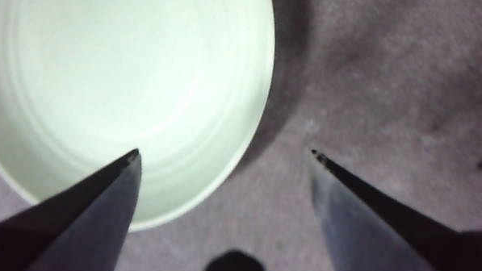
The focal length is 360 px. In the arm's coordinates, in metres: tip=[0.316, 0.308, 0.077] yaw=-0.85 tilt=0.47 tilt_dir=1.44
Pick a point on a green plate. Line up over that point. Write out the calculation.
Green plate: at (111, 41)
Going straight down, the gripper lands at: (252, 144)
Gap right in the image ~ -0.090 m
Gap up in the image ~ 0.052 m
Image right, in the arm's axes = (cos(yaw), sin(yaw)) = (cos(-0.85), sin(-0.85)) = (0.660, -0.751)
Image up, in the arm's axes = (-sin(yaw), cos(yaw)) = (0.751, 0.660)
Move = gap right * image right + gap up * image up = -0.090 * (0.660, -0.751) + 0.052 * (0.751, 0.660) = (-0.020, 0.102) m
Target = tip + move = (0.316, 0.308) + (-0.020, 0.102) = (0.296, 0.410) m
Distance to move = sqrt((-0.020)**2 + 0.102**2) = 0.104 m
Lined up already (within 0.02 m)? 0.104 >= 0.02, so no
